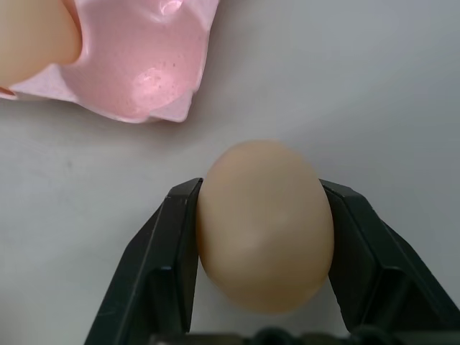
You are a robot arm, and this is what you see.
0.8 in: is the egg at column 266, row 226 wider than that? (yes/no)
yes

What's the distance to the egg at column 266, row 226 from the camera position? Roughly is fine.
Its depth is about 7 cm.

